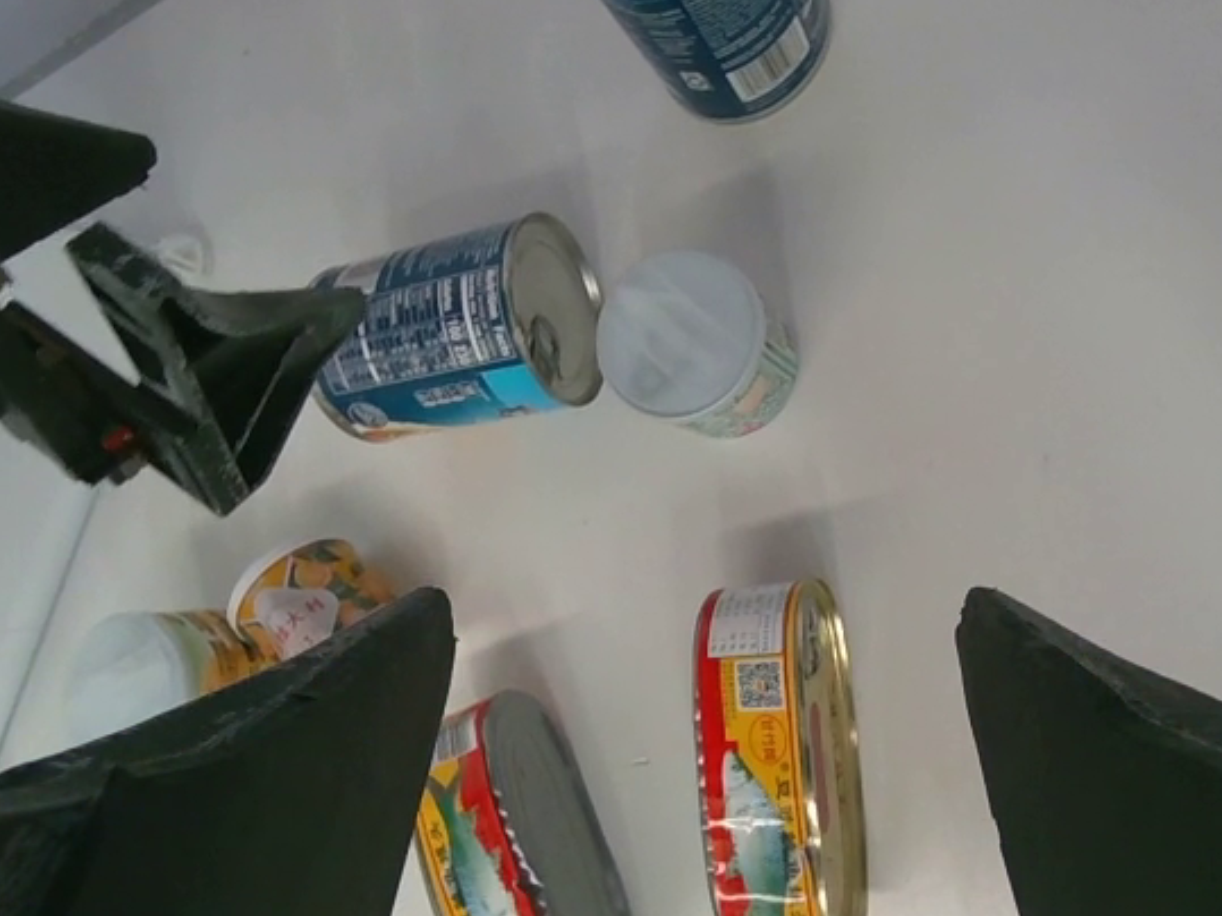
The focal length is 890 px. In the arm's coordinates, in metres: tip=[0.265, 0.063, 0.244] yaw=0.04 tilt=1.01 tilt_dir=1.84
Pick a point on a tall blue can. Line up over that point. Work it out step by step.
Tall blue can: at (735, 32)
Spot straight below the gripper: (897, 581)
Offset right in the image ≈ -0.049 m
Offset up in the image ≈ 0.216 m
Image right, in the arm's axes = (cos(yaw), sin(yaw)) = (cos(0.04), sin(0.04)) = (0.999, 0.040)
Image up, in the arm's axes = (-sin(yaw), cos(yaw)) = (-0.040, 0.999)
Move = offset right × image right + offset up × image up = -0.049 × (0.999, 0.040) + 0.216 × (-0.040, 0.999) = (-0.058, 0.214) m
Goal = tip + move = (0.265, 0.063) + (-0.058, 0.214) = (0.207, 0.277) m
Distance to move = √((-0.058)² + 0.214²) = 0.222 m
Lined up to begin with (within 0.02 m)? 0.222 ≥ 0.02, so no
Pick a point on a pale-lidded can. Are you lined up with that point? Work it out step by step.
Pale-lidded can: at (302, 592)
Spot straight below the gripper: (897, 581)
Offset right in the image ≈ -0.263 m
Offset up in the image ≈ -0.005 m
Image right, in the arm's axes = (cos(yaw), sin(yaw)) = (cos(0.04), sin(0.04)) = (0.999, 0.040)
Image up, in the arm's axes = (-sin(yaw), cos(yaw)) = (-0.040, 0.999)
Move = offset right × image right + offset up × image up = -0.263 × (0.999, 0.040) + (-0.005) × (-0.040, 0.999) = (-0.263, -0.016) m
Goal = tip + move = (0.265, 0.063) + (-0.263, -0.016) = (0.002, 0.047) m
Distance to move = √((-0.263)² + (-0.016)²) = 0.263 m
Lined up (within 0.02 m)? 0.263 ≥ 0.02, so no
